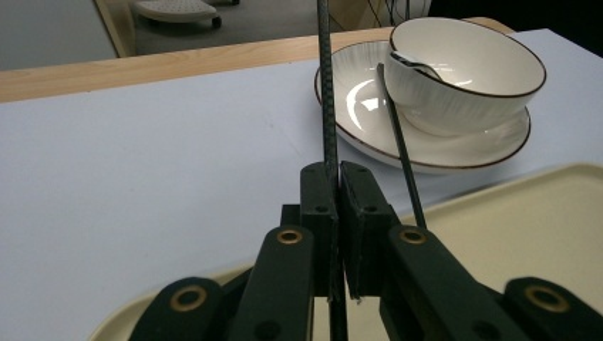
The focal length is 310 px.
Query: Let's figure out how wide the bowl at pixel (491, 71) is. Measure in centimeters. Round it. Format: JSON
Result: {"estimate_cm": 10}
Query: i need the depth for the chopstick at pixel (420, 216)
Measure in centimeters. Round it. Format: JSON
Result: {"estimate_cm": 19}
Query: how far is the chopstick at pixel (420, 216) from the saucer at pixel (440, 154) in real life
Measure in centimeters. Round it. Format: JSON
Result: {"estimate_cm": 8}
